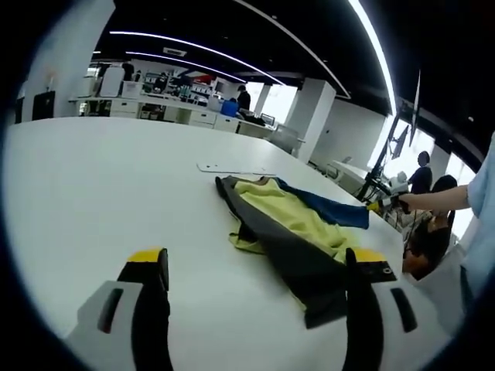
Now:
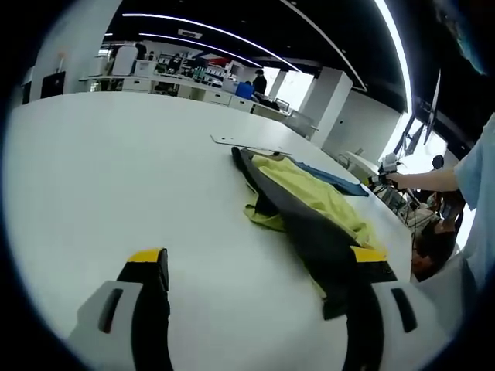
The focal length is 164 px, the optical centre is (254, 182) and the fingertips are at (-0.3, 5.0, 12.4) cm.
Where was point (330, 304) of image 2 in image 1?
[310, 314]
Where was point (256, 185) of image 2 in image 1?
[238, 214]
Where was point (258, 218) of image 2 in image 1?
[241, 244]
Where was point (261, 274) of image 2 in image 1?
[245, 293]
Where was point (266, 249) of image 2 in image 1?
[250, 271]
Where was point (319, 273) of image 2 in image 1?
[299, 289]
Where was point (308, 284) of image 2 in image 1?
[290, 299]
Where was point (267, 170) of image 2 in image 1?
[250, 196]
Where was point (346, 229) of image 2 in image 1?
[325, 247]
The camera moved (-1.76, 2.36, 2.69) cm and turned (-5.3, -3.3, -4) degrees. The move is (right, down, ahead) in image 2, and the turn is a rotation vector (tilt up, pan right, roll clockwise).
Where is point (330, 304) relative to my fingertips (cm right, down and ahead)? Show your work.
Match in image 1: (310, 314)
Lens distortion: too large to triangulate
Estimated depth ≈ 13.5 cm
Right of the camera ≈ 8.8 cm
Down from the camera ≈ 14.2 cm
Offset = (right, down, depth) - fingertips = (8.8, 14.2, 13.5) - (-0.3, 5.0, 12.4) = (9.1, 9.2, 1.1) cm
Between the fingers? no
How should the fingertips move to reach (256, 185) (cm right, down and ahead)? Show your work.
Match in image 1: (238, 214)
Lens distortion: small
Corrected for the turn = (238, 214) rotated by (5.3, 3.3, 4) degrees = (246, 198)
Parallax in y = 198 - 185 = 13 px
Pixels from centre = 198 - 182 = 16 px
Depth = (focal length * move down - pixels from centre * move ahead) / parallax = (164 * 2.36 - 16 * 2.69) / 13 = (387.04 - 43.04) / 13 = 344 / 13 = 26.5 cm
Right of the camera = (x - centre x) * depth / focal length = (256 - 254) * 26.5 / 164 = 0.3 cm
Down from the camera = (y - centre y) * depth / focal length = (185 - 182) * 26.5 / 164 = 0.5 cm
Offset = (right, down, depth) - fingertips = (0.3, 0.5, 26.5) - (-0.3, 5.0, 12.4) = (0.6, -4.5, 14.1) cm
Between the fingers? no
